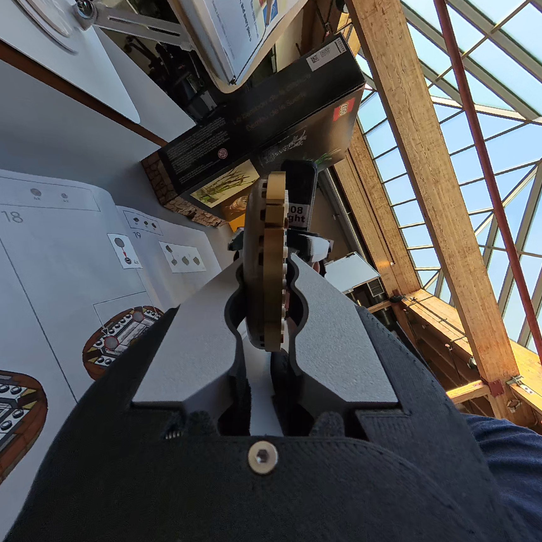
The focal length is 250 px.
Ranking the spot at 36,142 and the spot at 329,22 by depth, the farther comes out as the spot at 329,22.
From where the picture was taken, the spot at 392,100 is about 13.0ft away.
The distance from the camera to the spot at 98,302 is 0.5ft.
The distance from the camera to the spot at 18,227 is 0.4ft.
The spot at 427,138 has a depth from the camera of 13.2ft.
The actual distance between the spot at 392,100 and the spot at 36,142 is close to 16.2ft.
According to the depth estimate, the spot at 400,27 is 12.3ft from the camera.
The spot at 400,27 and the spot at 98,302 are 17.6ft apart.
